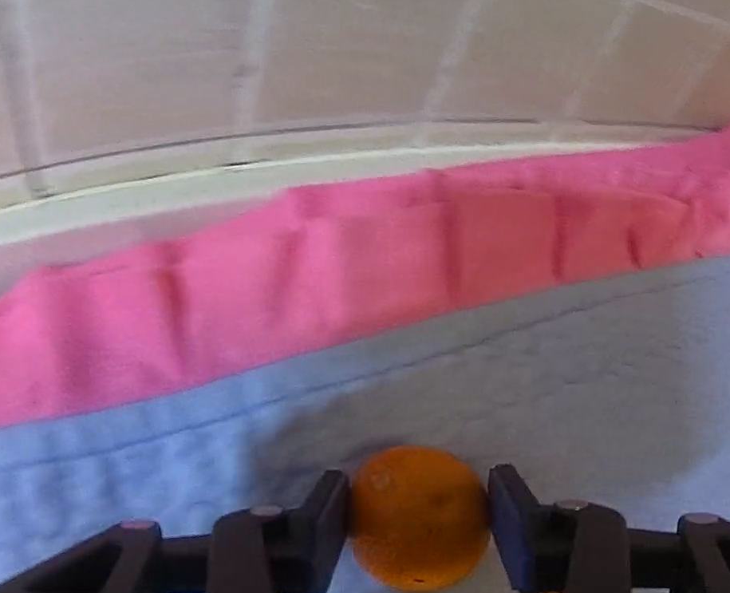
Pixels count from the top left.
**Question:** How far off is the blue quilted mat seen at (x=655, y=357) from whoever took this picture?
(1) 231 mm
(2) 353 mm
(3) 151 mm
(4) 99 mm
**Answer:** (1)

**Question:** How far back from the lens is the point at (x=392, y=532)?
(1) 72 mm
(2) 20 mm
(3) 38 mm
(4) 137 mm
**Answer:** (4)

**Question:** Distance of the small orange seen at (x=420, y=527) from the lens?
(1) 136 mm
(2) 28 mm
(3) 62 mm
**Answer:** (1)

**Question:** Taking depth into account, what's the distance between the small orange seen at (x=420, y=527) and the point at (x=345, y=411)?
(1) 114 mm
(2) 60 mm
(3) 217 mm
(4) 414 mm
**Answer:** (2)

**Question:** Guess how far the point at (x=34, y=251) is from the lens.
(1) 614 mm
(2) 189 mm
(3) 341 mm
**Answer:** (2)

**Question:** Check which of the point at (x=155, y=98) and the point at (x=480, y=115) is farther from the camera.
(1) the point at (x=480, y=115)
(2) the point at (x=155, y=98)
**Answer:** (1)

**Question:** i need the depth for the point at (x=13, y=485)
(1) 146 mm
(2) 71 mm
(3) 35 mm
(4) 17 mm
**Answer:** (1)

